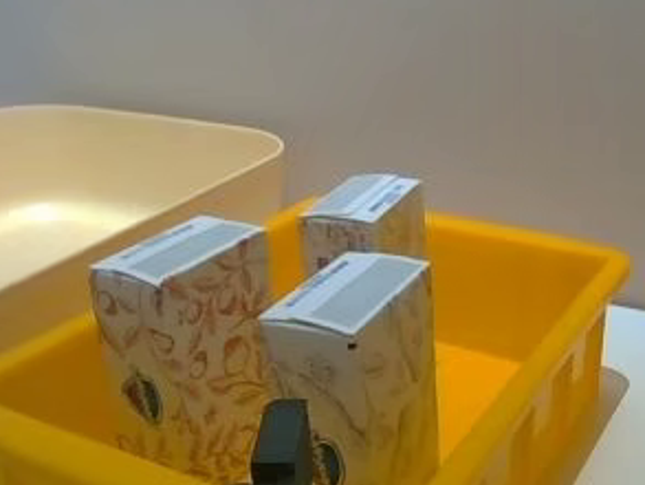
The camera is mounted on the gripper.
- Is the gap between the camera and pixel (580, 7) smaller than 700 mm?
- Yep
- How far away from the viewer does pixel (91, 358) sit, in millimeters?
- About 352 mm.
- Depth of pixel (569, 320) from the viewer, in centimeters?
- 33.5 cm, roughly.
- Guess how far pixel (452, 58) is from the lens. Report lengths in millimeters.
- Approximately 511 mm.
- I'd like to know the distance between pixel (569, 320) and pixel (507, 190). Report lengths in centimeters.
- 19.7 cm
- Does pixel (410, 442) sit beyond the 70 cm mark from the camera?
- Nope
